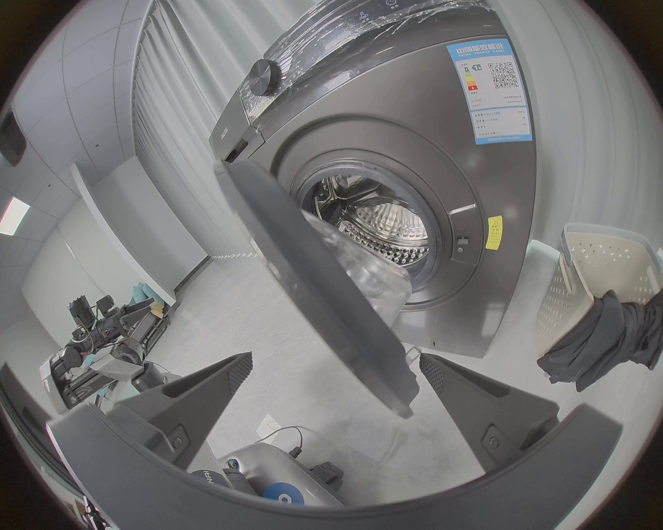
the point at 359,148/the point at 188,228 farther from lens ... The point at 188,228
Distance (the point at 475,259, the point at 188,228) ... 385.2 centimeters
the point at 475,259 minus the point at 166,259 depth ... -225.6 centimeters
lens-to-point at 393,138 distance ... 18.6 centimeters
